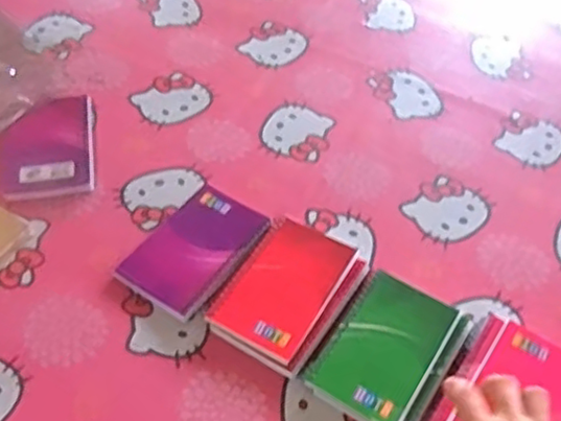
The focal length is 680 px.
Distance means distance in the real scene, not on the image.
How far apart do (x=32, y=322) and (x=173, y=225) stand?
0.491 ft

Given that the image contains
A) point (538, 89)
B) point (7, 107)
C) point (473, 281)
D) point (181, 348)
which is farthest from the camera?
point (538, 89)

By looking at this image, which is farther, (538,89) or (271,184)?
(538,89)

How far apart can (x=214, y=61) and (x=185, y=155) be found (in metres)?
0.156

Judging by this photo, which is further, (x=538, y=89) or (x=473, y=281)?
(x=538, y=89)

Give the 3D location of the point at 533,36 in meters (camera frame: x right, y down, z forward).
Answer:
(0.323, -0.223, 0.870)

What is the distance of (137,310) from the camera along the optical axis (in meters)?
0.585

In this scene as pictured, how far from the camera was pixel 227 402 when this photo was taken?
1.761 feet

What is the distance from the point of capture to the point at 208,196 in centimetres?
66.1

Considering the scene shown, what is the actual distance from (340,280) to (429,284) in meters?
0.084

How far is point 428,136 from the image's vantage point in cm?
74.1

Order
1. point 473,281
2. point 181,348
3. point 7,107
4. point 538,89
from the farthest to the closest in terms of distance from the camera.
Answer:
point 538,89
point 7,107
point 473,281
point 181,348

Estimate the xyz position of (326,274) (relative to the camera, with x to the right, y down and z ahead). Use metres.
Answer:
(0.041, 0.057, 0.607)

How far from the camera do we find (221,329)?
1.877ft

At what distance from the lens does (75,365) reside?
1.805ft

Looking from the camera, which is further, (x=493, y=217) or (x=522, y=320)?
(x=493, y=217)

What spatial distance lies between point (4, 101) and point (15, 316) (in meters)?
0.259

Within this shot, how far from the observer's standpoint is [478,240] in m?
0.653

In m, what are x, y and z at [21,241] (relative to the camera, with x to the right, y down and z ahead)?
(-0.234, 0.028, 0.622)

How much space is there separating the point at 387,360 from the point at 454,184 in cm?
22.5

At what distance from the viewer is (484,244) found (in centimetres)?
64.9

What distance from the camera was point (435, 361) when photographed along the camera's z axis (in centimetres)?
55.8

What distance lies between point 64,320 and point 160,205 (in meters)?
0.144
